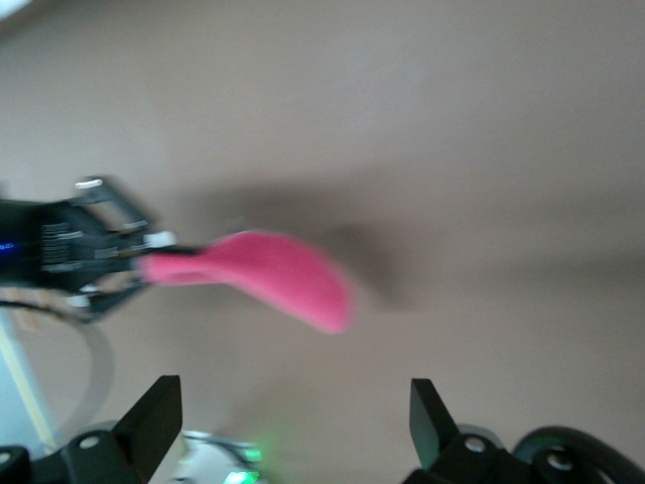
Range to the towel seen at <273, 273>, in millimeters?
448
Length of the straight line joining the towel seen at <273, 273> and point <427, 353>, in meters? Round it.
0.29
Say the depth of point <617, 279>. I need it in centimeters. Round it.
46
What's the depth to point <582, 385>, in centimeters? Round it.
51
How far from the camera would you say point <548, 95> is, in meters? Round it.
0.43
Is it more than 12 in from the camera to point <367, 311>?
yes
